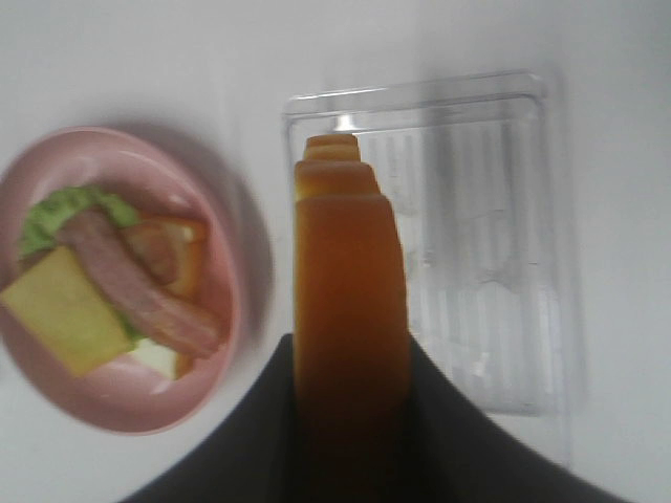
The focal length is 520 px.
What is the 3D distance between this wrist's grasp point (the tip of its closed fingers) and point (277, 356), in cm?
2.2

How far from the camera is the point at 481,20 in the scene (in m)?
0.296

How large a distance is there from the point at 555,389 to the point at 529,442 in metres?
0.036

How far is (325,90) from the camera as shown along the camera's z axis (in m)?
0.325

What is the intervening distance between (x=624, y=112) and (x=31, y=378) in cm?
41.8

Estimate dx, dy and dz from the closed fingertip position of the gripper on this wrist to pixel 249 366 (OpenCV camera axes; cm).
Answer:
(-5.9, 6.1, 24.0)

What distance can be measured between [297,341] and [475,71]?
0.838 ft

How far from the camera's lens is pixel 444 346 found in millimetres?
320

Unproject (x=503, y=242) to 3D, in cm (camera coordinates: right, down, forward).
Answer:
(9.7, 0.6, 30.4)

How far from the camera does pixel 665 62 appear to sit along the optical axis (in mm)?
273

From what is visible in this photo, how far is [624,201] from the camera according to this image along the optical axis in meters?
0.284

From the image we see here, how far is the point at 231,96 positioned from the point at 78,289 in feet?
0.544

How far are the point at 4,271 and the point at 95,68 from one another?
6.44 inches

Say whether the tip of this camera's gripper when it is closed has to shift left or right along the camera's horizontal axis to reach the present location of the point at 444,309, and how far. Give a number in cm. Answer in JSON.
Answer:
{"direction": "right", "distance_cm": 6.6}

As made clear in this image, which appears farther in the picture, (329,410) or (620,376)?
(620,376)

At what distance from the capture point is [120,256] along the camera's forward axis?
0.333 meters

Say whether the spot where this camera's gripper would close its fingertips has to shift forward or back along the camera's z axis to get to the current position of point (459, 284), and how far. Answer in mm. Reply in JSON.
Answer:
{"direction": "forward", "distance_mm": 193}

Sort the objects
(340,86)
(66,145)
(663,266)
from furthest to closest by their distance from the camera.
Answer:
(66,145)
(340,86)
(663,266)

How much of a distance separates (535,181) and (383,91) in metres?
0.102

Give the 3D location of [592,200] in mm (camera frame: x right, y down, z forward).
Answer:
(141, -17, 289)

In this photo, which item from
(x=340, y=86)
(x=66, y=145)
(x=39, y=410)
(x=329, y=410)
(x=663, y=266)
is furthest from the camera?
(x=39, y=410)

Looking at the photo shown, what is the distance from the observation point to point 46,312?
36.6 centimetres

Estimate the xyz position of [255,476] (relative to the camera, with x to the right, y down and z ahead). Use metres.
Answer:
(-0.010, 0.031, 0.067)

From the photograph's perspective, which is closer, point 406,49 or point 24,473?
point 406,49

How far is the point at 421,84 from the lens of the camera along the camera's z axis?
0.308 m

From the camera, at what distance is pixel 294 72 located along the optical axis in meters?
0.329
